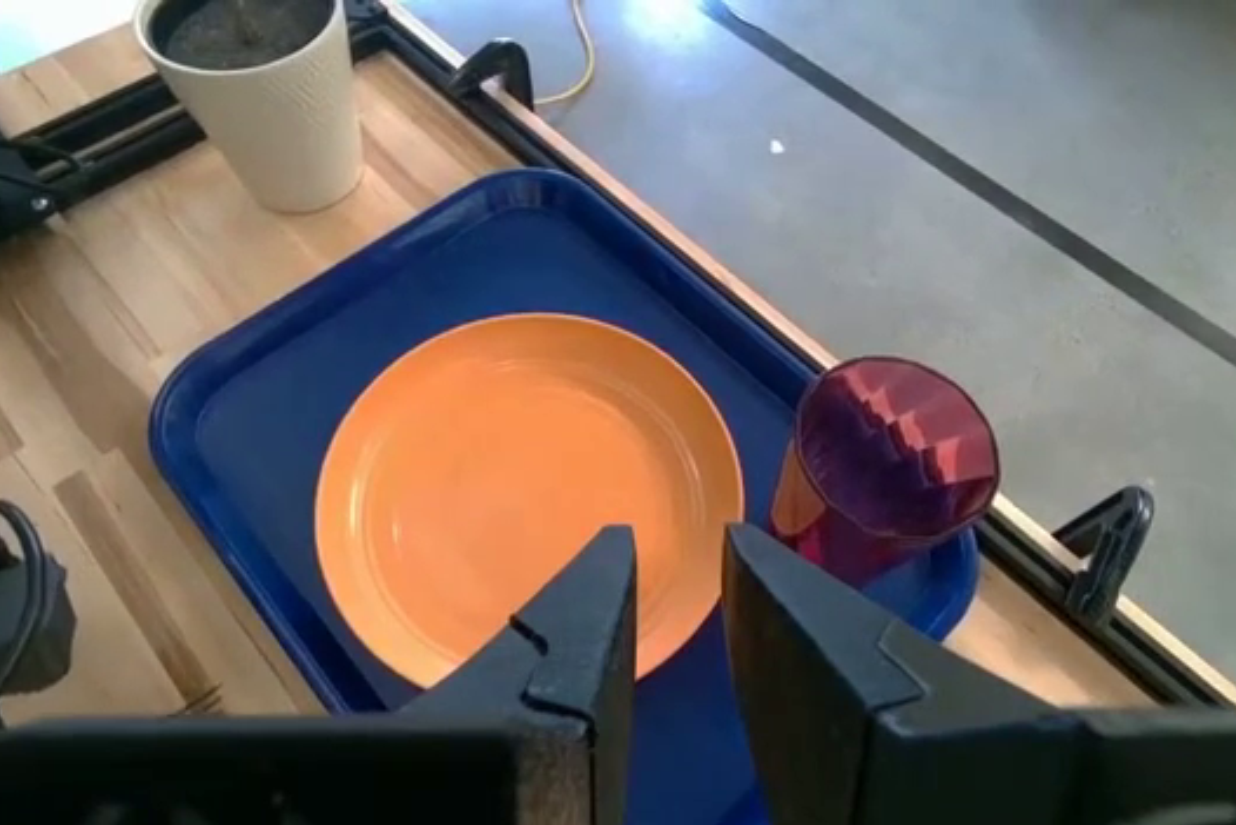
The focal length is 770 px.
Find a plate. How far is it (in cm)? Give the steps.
Pixel: (534, 433)
Opposite edges: (314, 507), (742, 488)
Size in pixels = √((742 − 314)² + (507 − 488)²) = 428 px
Real size ≈ 25.0 cm
Depth = focal length × real size ÷ size in pixels = 770 × 25.0 ÷ 428 = 45.0 cm
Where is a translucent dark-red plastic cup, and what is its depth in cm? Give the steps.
Pixel: (889, 480)
Opposite edges: (796, 429), (974, 518)
Size in pixels = √((974 − 796)² + (518 − 429)²) = 199 px
Real size ≈ 8.3 cm
Depth = focal length × real size ÷ size in pixels = 770 × 8.3 ÷ 199 = 32.1 cm
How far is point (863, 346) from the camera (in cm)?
165.5
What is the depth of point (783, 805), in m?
0.081
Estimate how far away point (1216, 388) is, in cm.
163.4
